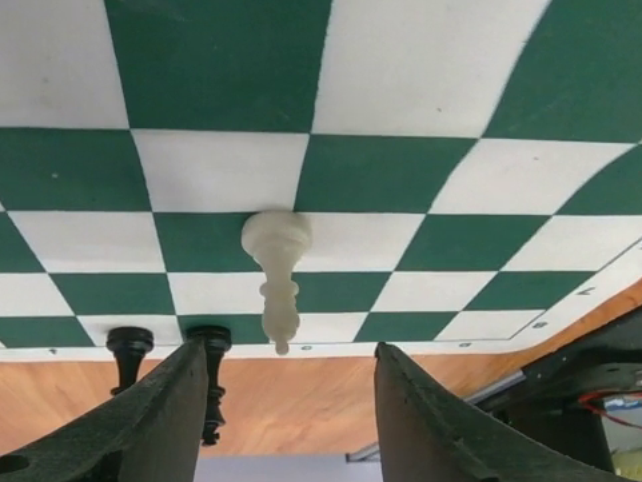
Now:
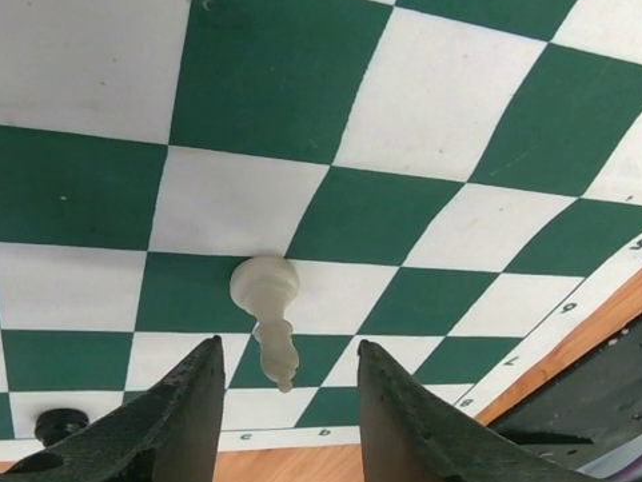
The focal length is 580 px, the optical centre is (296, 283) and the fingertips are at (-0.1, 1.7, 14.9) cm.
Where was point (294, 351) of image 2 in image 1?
[292, 312]
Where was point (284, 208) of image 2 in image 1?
[277, 172]
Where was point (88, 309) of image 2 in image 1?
[117, 256]
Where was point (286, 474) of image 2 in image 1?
[360, 373]
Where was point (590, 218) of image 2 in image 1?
out of view
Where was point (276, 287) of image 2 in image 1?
[284, 244]
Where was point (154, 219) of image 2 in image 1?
[147, 187]
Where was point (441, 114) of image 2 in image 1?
[431, 72]
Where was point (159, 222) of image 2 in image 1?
[153, 189]
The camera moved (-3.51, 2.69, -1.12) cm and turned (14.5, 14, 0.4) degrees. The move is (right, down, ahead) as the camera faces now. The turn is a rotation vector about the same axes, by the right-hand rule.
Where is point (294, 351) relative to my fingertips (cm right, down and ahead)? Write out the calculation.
Match in image 1: (292, 312)
Lens distortion: small
With the camera's turn undone = (292, 312) rotated by (-14.5, -14, -0.4) degrees = (143, 469)
Parallax in x = 143 - 294 = -151 px
Pixels from centre = 143 - 296 = -153 px
Depth = (focal length · move right - pixels from centre · move ahead) / parallax = (580 · (-3.51) - (-153) · (-1.12)) / (-151) = (-2035.8 - 171.36) / (-151) = -2207.16 / (-151) = 14.6 cm
Right of the camera = (x - centre x) · depth / focal length = (294 - 296) · 14.6 / 580 = -0.1 cm
Down from the camera = (y - centre y) · depth / focal length = (351 - 283) · 14.6 / 580 = 1.7 cm
Offset = (right, down, depth) - fingertips = (-0.1, 1.7, 14.6) - (-0.1, 1.7, 14.9) = (0.0, 0.0, -0.3) cm
Between the fingers? yes
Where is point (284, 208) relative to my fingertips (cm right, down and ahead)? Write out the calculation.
Match in image 1: (277, 172)
Lens distortion: small
With the camera's turn undone = (277, 172) rotated by (-14.5, -14, -0.4) degrees = (132, 320)
Parallax in x = 132 - 284 = -152 px
Pixels from centre = 132 - 296 = -164 px
Depth = (focal length · move right - pixels from centre · move ahead) / parallax = (580 · (-3.51) - (-164) · (-1.12)) / (-152) = (-2035.8 - 183.68) / (-152) = -2219.48 / (-152) = 14.6 cm
Right of the camera = (x - centre x) · depth / focal length = (284 - 296) · 14.6 / 580 = -0.3 cm
Down from the camera = (y - centre y) · depth / focal length = (208 - 283) · 14.6 / 580 = -1.9 cm
Offset = (right, down, depth) - fingertips = (-0.3, -1.9, 14.6) - (-0.1, 1.7, 14.9) = (-0.2, -3.6, -0.3) cm
Between the fingers? no
